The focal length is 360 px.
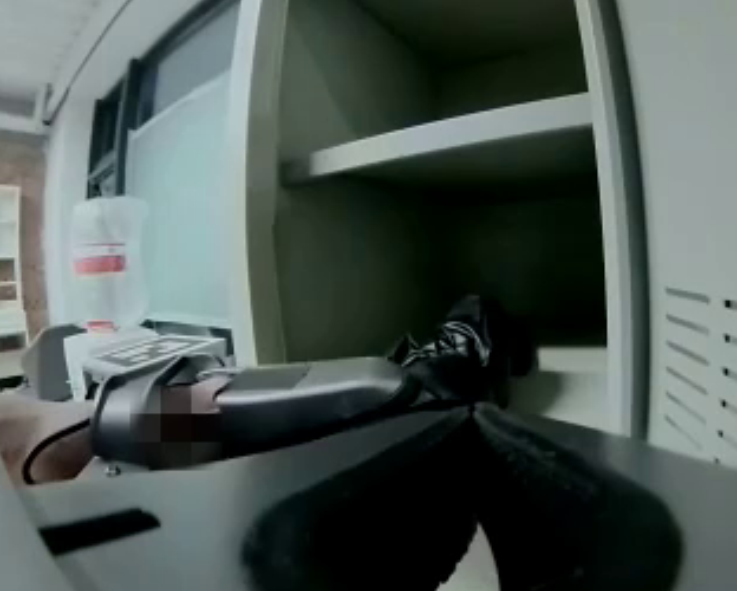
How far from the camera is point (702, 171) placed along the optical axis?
0.075m

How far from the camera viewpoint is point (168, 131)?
6.476ft

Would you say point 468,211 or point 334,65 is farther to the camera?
point 468,211

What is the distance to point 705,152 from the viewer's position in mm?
71

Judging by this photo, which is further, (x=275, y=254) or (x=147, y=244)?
(x=147, y=244)

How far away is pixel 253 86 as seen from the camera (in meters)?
0.257

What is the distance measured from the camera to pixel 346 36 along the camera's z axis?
354 mm

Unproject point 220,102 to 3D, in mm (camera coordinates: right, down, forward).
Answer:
(-759, -877, 1595)

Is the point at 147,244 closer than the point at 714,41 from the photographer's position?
No

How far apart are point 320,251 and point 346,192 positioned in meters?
0.078

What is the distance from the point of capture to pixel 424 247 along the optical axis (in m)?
0.530

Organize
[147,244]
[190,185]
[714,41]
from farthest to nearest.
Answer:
[147,244], [190,185], [714,41]

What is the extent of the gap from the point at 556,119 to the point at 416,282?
1.156 feet

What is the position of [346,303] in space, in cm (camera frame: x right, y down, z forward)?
(-2.3, 0.9, 38.0)

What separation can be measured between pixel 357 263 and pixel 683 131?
341 millimetres

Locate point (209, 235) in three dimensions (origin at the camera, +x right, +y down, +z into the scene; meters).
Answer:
(-0.762, -0.260, 1.711)

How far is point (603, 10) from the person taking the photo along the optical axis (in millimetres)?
109

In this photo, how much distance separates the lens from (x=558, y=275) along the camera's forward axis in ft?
1.614

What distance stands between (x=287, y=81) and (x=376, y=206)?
18.0 cm

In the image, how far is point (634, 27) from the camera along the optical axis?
0.315 ft

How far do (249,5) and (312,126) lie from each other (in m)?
0.125

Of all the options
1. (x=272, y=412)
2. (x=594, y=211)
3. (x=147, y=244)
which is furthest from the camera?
(x=147, y=244)

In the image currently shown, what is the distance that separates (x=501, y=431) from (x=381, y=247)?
357 mm
